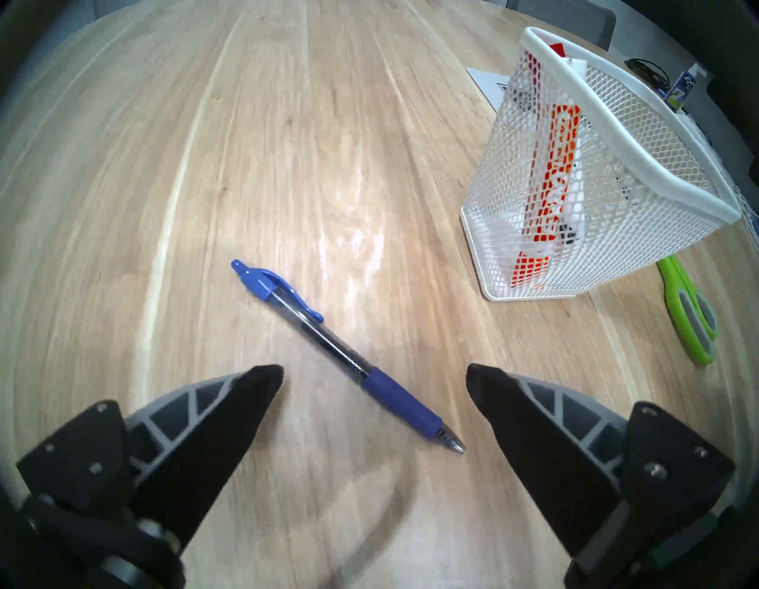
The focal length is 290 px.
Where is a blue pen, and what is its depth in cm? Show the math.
Location: (259, 281)
Edges: (236, 259), (461, 453)
Size in the image = √((461 − 236)² + (453 − 259)²) = 297 px
Physical size ≈ 14.2 cm
Distance = focal length × physical size ÷ size in the image = 290 × 14.2 ÷ 297 = 13.9 cm
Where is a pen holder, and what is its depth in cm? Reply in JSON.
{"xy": [591, 185], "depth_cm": 8.8}
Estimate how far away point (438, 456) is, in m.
0.125
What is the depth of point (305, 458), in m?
0.116
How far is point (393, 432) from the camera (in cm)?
12.7
